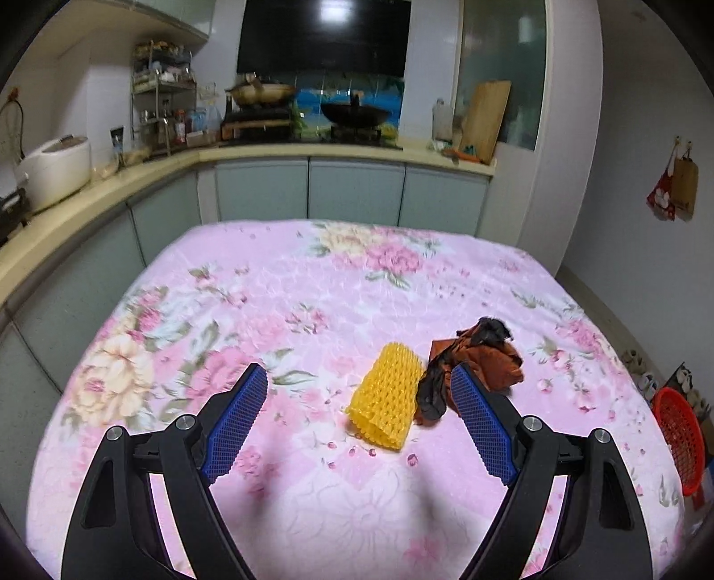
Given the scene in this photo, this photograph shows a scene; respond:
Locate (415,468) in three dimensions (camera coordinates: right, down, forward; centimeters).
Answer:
(4.0, 11.6, 15.6)

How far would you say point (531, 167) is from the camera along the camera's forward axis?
74.3 centimetres

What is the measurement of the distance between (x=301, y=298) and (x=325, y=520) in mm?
216

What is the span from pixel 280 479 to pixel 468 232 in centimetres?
120.3

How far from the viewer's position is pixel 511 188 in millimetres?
872

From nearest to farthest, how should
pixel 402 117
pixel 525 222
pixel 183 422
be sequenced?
pixel 183 422
pixel 525 222
pixel 402 117

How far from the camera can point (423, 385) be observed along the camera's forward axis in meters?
0.188

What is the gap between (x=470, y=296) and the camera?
0.320 m

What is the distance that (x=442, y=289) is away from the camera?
0.327 metres

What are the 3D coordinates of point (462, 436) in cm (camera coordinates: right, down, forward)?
(8.0, 10.6, 17.8)

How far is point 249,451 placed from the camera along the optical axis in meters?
0.154

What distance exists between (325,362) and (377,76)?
1.531 m

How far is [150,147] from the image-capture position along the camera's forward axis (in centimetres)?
79.3

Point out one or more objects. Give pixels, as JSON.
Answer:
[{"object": "yellow foam net", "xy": [386, 397]}]

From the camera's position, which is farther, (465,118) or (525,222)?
(465,118)

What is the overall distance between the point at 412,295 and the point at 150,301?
0.306 m

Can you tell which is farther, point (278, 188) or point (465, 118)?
point (465, 118)

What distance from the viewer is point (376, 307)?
29.1 centimetres
